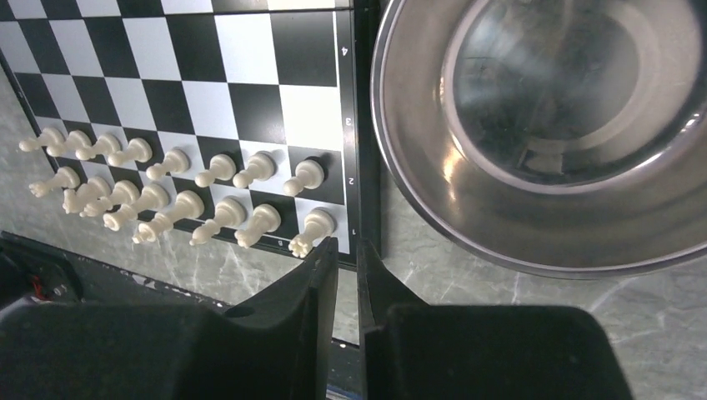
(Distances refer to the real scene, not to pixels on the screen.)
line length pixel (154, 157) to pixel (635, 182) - 10.5 inches
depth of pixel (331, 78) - 6.6 inches
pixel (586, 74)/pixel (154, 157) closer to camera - pixel (586, 74)
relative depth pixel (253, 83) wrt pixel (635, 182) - 1.4 inches
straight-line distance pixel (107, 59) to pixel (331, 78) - 5.8 inches
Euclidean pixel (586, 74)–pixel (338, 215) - 5.2 inches
